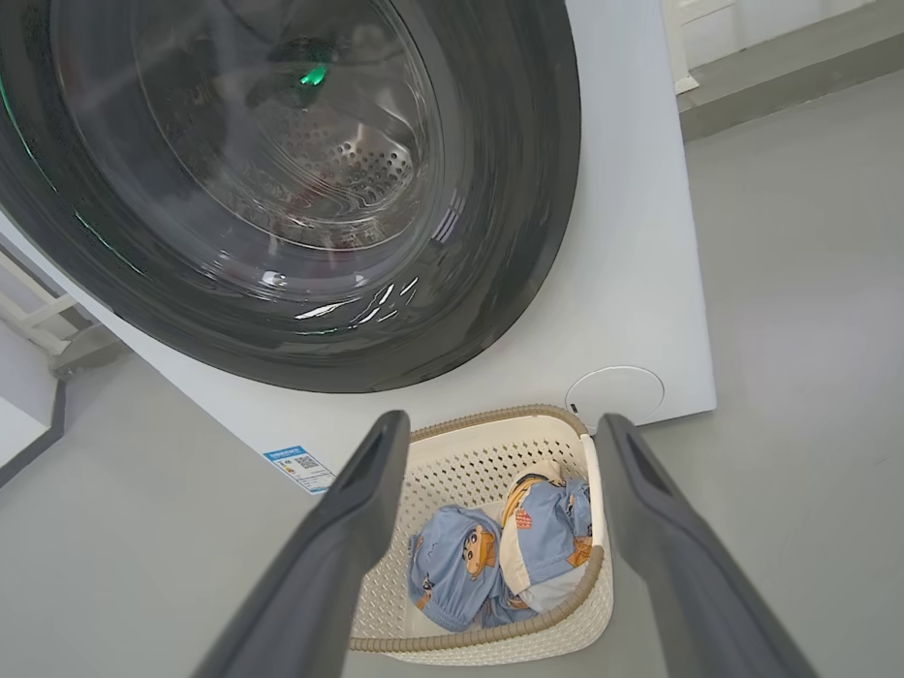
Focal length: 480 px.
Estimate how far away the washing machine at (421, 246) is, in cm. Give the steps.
Actual span ≈ 60.4 cm
Edges: (15, 246), (696, 246)
Span in pixels = 696 - 15 = 681 px
Distance from the camera = focal length × actual span / span in pixels = 480 × 60.4 / 681 = 42.6 cm
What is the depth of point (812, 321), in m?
0.60
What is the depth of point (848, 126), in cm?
86.5
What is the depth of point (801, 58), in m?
0.98
